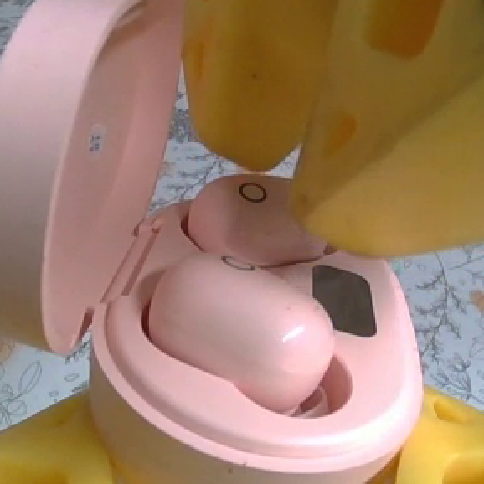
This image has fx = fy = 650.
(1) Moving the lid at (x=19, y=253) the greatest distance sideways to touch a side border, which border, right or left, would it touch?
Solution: right
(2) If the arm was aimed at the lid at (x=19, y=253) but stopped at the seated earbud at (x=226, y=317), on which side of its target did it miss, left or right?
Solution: right
